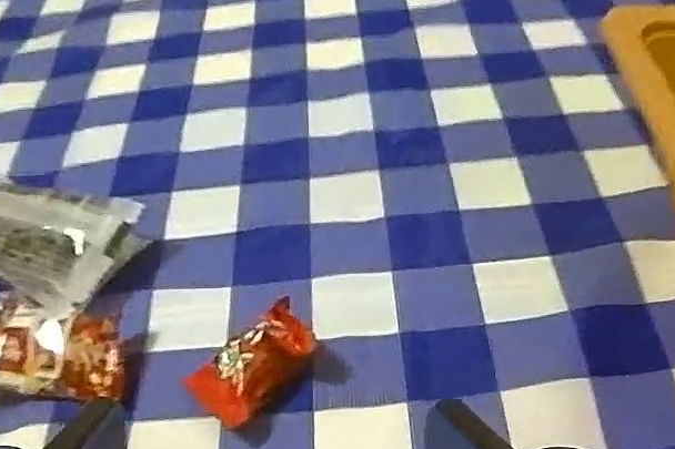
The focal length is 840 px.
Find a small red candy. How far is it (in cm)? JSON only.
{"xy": [272, 353], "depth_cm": 24.0}
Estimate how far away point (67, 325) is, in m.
0.258
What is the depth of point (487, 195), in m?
0.303
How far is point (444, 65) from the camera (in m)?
0.375
